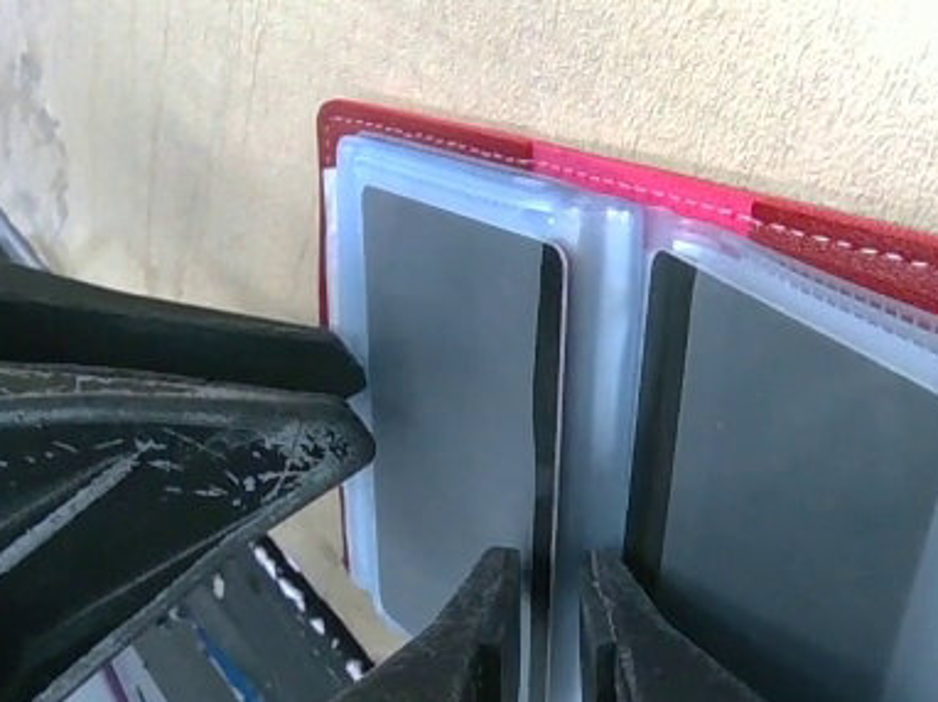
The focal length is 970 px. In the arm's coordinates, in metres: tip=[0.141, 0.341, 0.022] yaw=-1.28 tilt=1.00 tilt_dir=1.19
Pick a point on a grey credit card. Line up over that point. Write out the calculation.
Grey credit card: pixel (789, 457)
Where the gripper would land: (552, 565)
Error right in the picture ~ 0.043 m
Error up in the picture ~ 0.029 m
Picture right, in the arm's axes = (cos(yaw), sin(yaw)) = (cos(-1.28), sin(-1.28)) = (0.287, -0.958)
Picture up, in the arm's axes = (-sin(yaw), cos(yaw)) = (0.958, 0.287)
Move = error right * picture right + error up * picture up = 0.043 * (0.287, -0.958) + 0.029 * (0.958, 0.287) = (0.040, -0.033) m
New position = tip + move = (0.141, 0.341) + (0.040, -0.033) = (0.181, 0.308) m
Distance to move = sqrt(0.040**2 + (-0.033)**2) = 0.052 m
Lined up before moving (within 0.02 m)? 0.052 >= 0.02, so no
